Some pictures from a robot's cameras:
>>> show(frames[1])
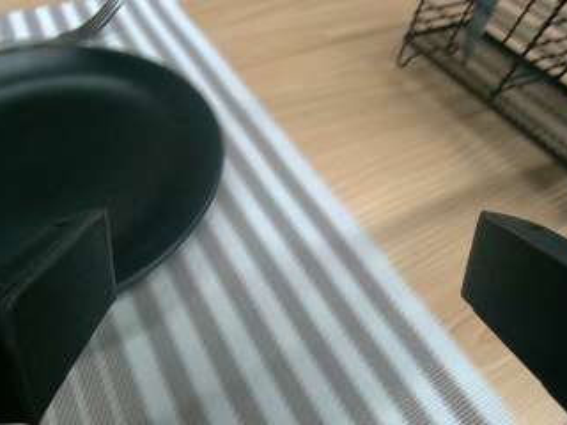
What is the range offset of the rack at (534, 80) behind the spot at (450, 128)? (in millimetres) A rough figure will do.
48
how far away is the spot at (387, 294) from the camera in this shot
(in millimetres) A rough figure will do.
219
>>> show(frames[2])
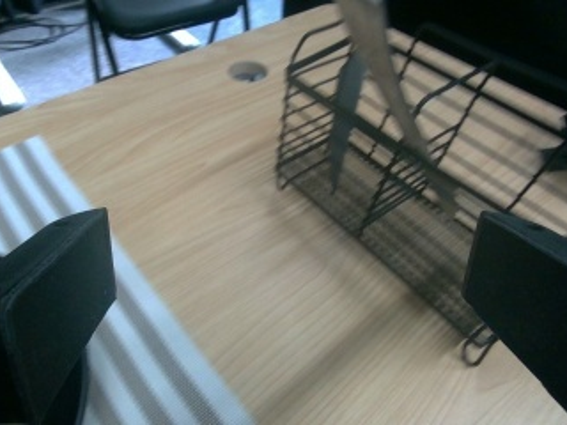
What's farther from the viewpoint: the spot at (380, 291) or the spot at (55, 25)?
spot at (55, 25)
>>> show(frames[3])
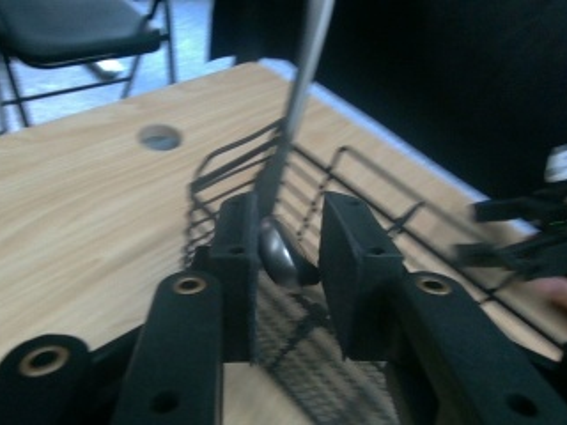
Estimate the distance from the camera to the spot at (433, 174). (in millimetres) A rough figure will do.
506
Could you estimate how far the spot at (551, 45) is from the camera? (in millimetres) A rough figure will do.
1008
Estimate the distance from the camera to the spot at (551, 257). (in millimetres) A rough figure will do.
350
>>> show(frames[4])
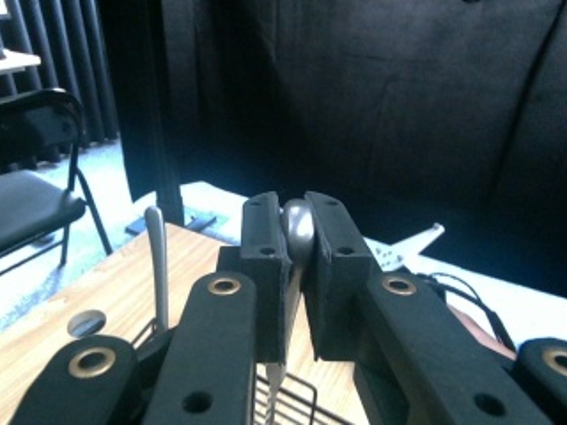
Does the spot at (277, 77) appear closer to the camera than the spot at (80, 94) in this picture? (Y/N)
Y.
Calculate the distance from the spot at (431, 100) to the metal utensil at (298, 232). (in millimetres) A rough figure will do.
1195
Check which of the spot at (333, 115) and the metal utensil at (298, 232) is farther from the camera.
spot at (333, 115)
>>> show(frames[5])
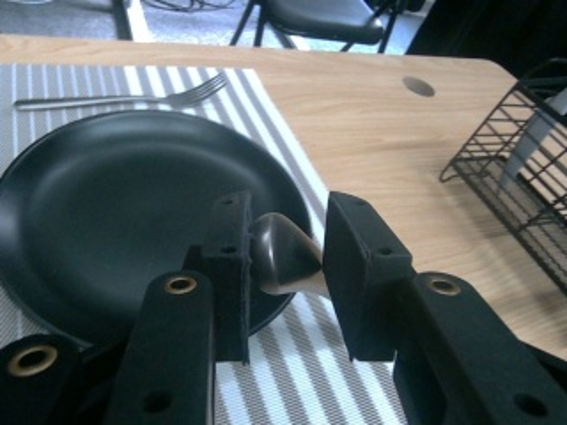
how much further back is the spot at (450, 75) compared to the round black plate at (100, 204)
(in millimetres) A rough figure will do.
352
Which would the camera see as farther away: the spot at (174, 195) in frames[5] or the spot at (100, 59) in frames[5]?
spot at (100, 59) in frames[5]
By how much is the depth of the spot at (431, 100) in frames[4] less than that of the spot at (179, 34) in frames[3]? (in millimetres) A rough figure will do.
817
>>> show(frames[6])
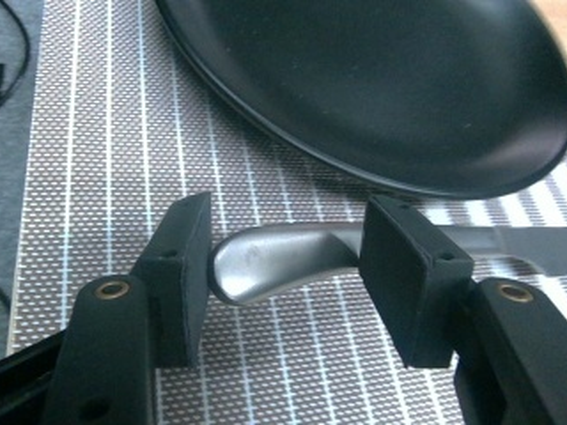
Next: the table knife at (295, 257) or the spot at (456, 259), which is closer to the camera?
spot at (456, 259)
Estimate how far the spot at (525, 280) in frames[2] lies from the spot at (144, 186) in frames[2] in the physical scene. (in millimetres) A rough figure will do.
318
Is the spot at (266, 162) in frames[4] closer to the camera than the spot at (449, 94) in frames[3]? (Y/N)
N.
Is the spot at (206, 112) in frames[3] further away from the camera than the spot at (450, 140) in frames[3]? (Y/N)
N.
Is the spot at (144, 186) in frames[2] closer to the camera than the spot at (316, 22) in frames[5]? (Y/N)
Y.
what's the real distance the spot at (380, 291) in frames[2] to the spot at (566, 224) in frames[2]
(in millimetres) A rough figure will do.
194
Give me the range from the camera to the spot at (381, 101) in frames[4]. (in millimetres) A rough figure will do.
1228
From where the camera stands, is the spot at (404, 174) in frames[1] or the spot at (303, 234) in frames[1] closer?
spot at (303, 234) in frames[1]
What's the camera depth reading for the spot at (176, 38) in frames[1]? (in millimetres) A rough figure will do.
340
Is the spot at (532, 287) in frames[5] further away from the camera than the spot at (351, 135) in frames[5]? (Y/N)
N.
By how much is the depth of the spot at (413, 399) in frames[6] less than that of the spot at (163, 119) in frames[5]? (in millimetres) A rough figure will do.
185
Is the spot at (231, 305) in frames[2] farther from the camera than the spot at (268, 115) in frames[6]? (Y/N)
Y.
